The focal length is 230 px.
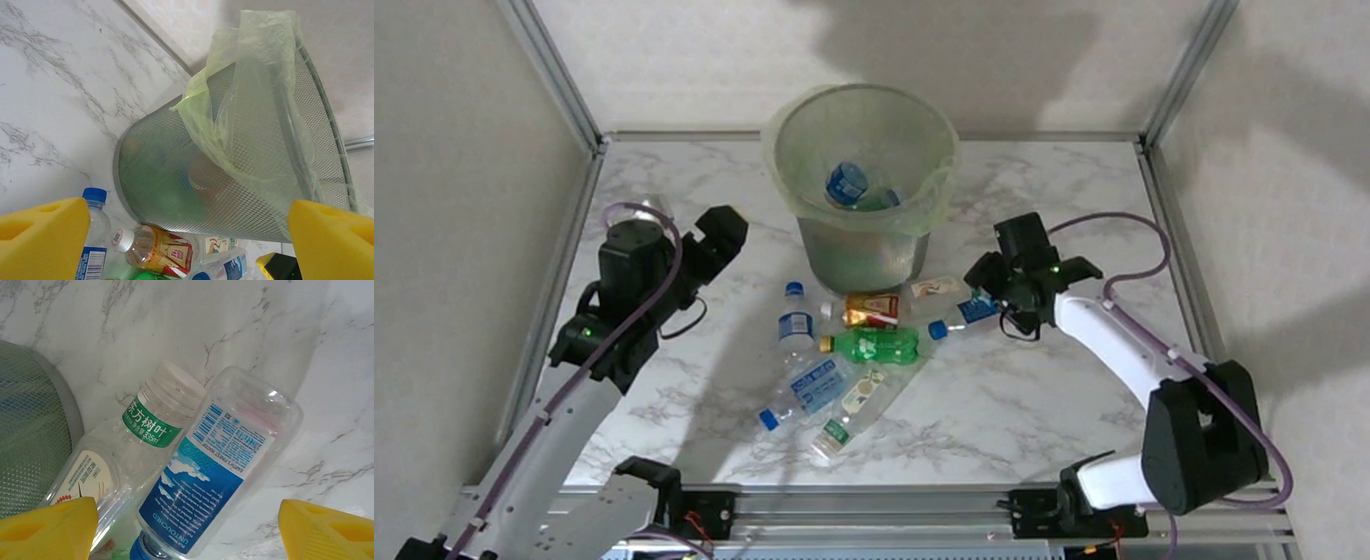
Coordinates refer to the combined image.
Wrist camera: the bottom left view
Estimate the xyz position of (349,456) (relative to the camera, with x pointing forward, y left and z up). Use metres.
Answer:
(0.146, -0.104, -0.022)

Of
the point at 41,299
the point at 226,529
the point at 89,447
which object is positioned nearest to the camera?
the point at 89,447

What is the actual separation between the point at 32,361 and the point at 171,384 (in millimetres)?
161

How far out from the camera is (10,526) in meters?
0.069

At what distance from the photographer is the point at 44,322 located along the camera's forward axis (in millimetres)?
233

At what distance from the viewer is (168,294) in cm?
17.9

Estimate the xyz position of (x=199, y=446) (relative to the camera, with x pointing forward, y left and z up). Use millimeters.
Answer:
(127, -7, -14)

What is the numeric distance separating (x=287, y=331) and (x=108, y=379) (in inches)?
6.03

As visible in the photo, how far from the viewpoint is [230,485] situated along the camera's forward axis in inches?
4.86

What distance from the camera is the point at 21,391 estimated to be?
183 millimetres

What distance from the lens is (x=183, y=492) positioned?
5.21 inches

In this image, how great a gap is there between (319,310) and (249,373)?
5.6 cm

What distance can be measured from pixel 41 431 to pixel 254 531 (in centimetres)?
18.9

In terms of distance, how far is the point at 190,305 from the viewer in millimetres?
174

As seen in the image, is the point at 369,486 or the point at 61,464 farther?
the point at 61,464

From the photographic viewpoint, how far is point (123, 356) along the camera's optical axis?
202 mm

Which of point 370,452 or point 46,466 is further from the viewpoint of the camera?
point 46,466

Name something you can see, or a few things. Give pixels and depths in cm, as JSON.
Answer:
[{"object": "white-capped bottle", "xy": [135, 444], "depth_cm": 14.7}, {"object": "blue-labelled bottle", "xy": [216, 461], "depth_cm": 12.4}, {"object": "bin", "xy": [29, 414], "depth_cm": 18.3}]
